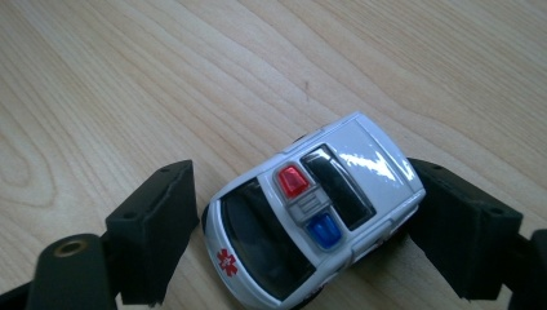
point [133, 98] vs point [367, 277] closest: Point [367, 277]
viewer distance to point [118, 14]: 0.131 m
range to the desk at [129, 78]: 0.120 m
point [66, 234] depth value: 0.100 m
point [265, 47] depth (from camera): 0.126 m
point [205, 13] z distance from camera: 0.131 m
